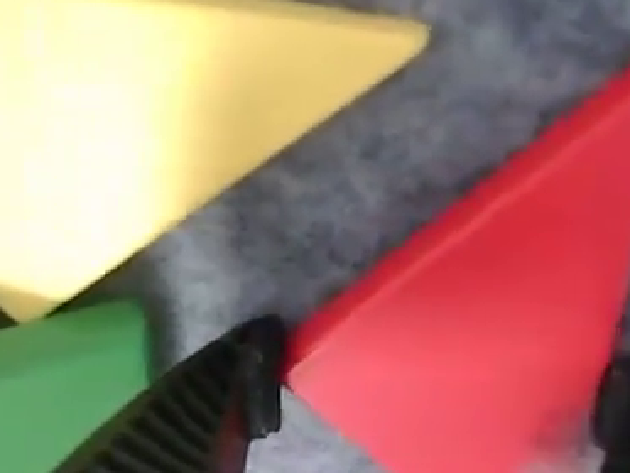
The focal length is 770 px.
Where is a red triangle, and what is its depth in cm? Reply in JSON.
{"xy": [485, 304], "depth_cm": 10.6}
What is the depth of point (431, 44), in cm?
9.5
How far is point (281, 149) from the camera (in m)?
0.103
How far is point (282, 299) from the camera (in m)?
0.115
